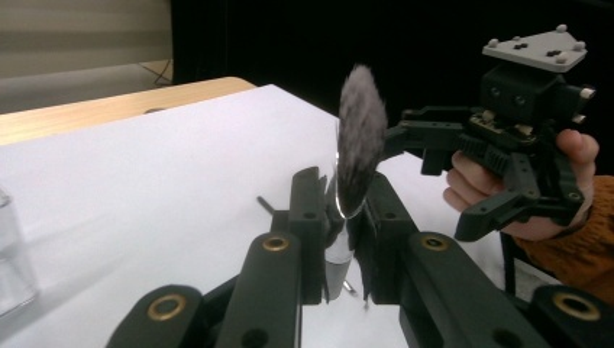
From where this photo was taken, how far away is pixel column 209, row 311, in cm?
6.1 centimeters
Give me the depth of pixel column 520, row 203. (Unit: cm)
18.7 centimeters
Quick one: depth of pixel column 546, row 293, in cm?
5.7 centimeters
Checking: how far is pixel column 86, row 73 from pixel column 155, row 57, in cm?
35.3 centimeters
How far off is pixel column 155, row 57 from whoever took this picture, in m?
1.687 meters
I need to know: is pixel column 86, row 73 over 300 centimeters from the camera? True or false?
False
